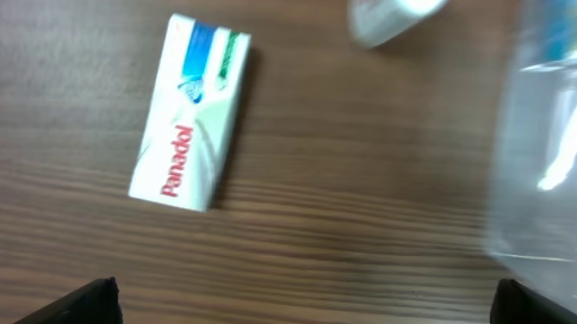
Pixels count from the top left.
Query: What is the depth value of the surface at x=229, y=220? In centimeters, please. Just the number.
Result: 28.9
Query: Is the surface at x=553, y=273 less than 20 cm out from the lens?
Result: Nope
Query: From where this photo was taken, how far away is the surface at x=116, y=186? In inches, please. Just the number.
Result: 11.1
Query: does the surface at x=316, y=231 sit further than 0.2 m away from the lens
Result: Yep
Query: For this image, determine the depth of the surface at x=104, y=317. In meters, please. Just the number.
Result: 0.091
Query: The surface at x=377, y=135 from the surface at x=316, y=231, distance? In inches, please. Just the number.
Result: 3.4
